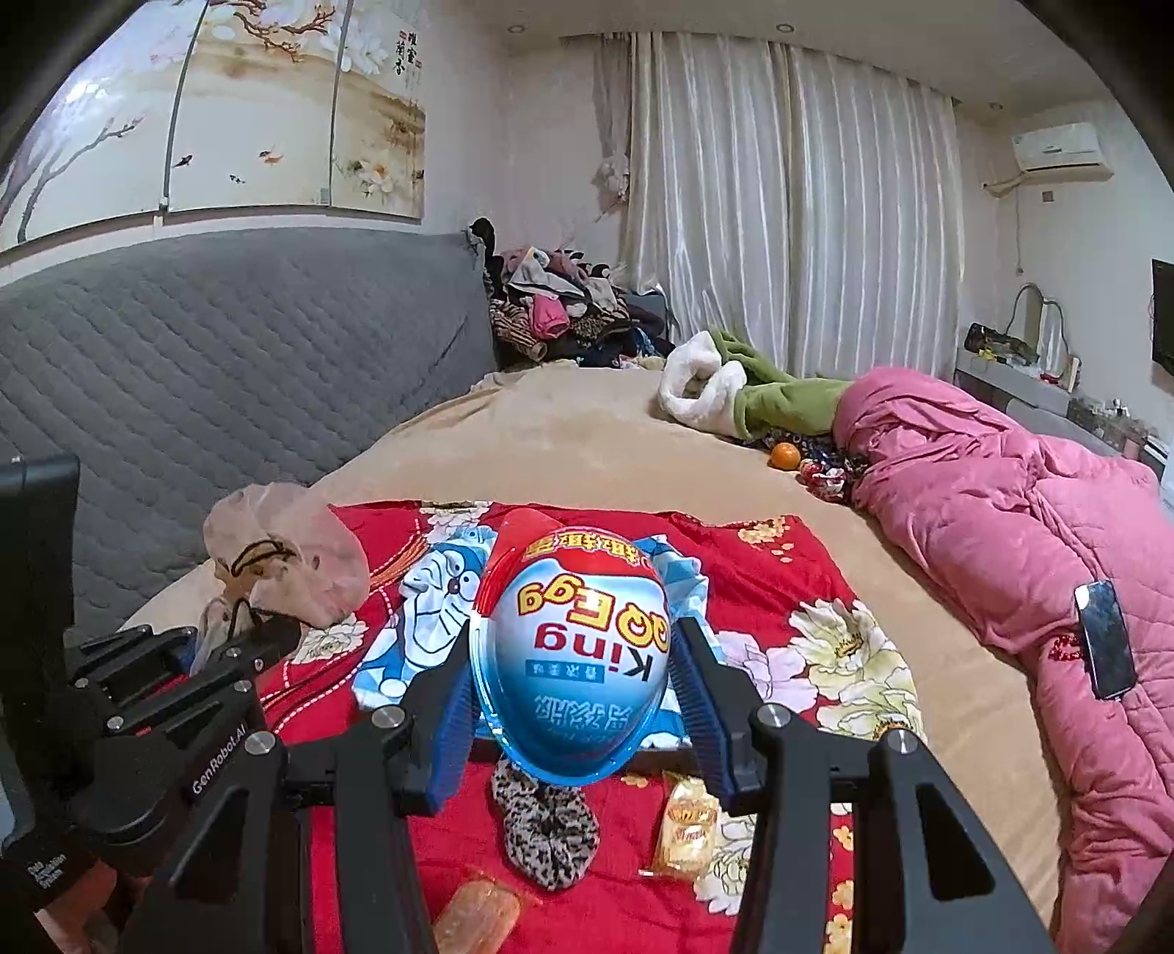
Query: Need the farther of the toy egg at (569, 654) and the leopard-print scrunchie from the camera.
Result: the leopard-print scrunchie
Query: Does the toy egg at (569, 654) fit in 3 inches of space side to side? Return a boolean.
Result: true
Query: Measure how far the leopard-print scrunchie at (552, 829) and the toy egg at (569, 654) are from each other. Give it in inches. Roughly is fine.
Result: 10 inches
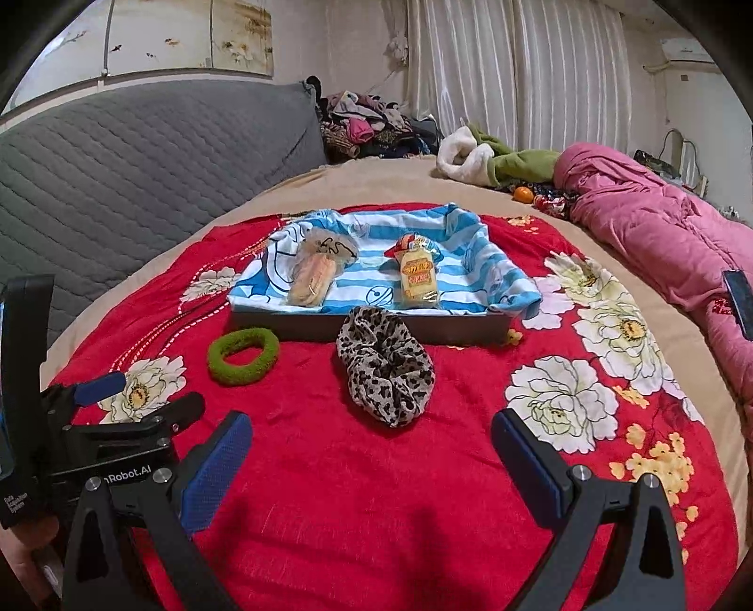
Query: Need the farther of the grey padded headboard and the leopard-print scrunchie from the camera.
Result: the grey padded headboard
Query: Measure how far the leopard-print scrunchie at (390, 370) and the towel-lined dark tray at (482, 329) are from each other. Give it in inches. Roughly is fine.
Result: 4 inches
